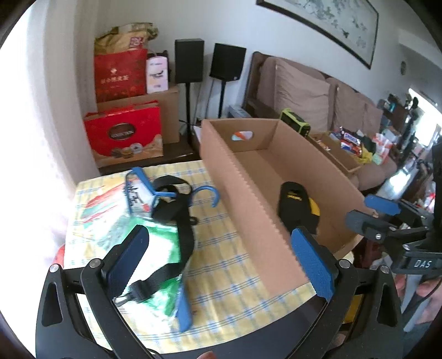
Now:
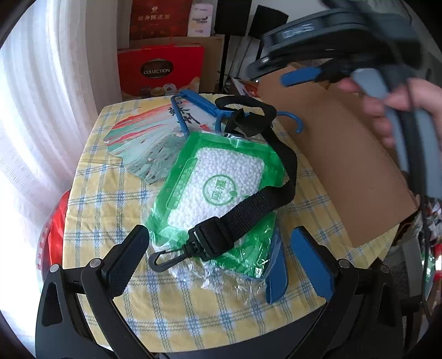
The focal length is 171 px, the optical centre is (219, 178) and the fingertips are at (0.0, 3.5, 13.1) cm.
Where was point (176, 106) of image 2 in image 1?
[127, 186]
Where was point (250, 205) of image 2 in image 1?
[158, 274]
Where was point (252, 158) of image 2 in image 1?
[165, 239]
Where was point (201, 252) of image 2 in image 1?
[135, 298]
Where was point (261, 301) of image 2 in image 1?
[177, 330]
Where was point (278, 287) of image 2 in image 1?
[184, 323]
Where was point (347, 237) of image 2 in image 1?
[264, 288]
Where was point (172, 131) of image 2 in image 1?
[123, 212]
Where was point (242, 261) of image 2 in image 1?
[157, 305]
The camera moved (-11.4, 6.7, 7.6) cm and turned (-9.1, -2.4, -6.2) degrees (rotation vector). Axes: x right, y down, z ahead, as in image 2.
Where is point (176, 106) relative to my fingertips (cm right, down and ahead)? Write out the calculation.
In image 1: (127, 186)
Lens distortion: too large to triangulate
Depth ≈ 26.7 cm
Right of the camera ≈ -7.3 cm
Down from the camera ≈ -12.3 cm
Offset = (right, down, depth) − fingertips = (-7.3, -12.3, 26.7) − (0.0, 3.5, 13.1) = (-7.3, -15.8, 13.6) cm
Between the fingers? no
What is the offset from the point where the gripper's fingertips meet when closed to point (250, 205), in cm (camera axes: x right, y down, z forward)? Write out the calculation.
In image 1: (158, 274)
Lens distortion: too large to triangulate
Depth ≈ 14.2 cm
Right of the camera = (x − centre x) × depth ÷ focal length = (250 − 219) × 14.2 ÷ 171 = 2.6 cm
Down from the camera = (y − centre y) × depth ÷ focal length = (205 − 178) × 14.2 ÷ 171 = 2.2 cm
Offset = (right, down, depth) − fingertips = (2.6, 2.2, 14.2) − (0.0, 3.5, 13.1) = (2.6, -1.3, 1.1) cm
Between the fingers? maybe
